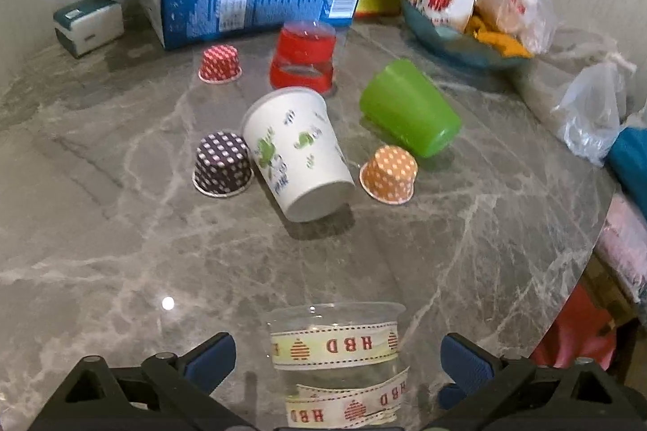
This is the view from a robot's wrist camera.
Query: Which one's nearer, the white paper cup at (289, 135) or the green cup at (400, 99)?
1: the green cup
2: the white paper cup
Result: 2
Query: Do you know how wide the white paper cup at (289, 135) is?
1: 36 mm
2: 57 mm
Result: 2
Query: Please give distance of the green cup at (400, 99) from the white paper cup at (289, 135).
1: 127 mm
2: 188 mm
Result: 1
